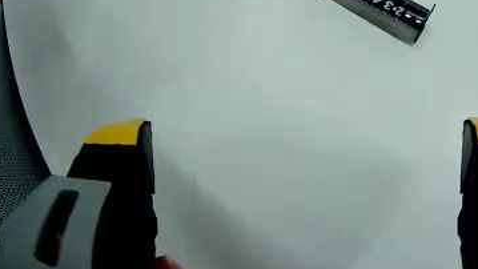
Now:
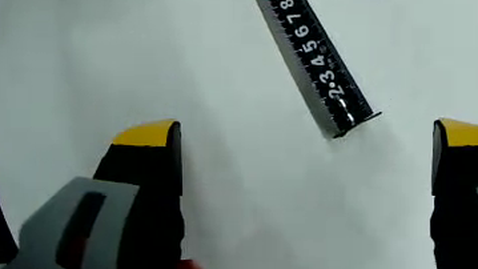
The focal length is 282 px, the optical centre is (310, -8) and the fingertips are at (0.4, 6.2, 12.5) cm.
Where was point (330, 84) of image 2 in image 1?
[393, 8]
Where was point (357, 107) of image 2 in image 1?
[417, 11]
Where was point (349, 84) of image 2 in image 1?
[406, 2]
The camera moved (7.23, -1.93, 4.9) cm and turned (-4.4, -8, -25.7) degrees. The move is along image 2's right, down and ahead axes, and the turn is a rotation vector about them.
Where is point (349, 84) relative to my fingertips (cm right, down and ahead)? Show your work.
Same point in image 1: (406, 2)
Lens distortion: small
With the camera's turn undone = (406, 2) rotated by (4.4, 8, 25.7) degrees = (440, 33)
Parallax in x = 440 - 349 = 91 px
Pixels from centre = 440 - 310 = 130 px
Depth = (focal length · move right - pixels from centre · move ahead) / parallax = (282 · 7.23 - 130 · 4.9) / 91 = (2038.86 - 637) / 91 = 1401.86 / 91 = 15.4 cm
Right of the camera ≈ 2.2 cm
Down from the camera ≈ 5.3 cm
From the fingertips = (right, down, depth) - fingertips = (2.2, 5.3, 15.4) - (0.4, 6.2, 12.5) = (1.8, -0.9, 2.9) cm
Between the fingers? no
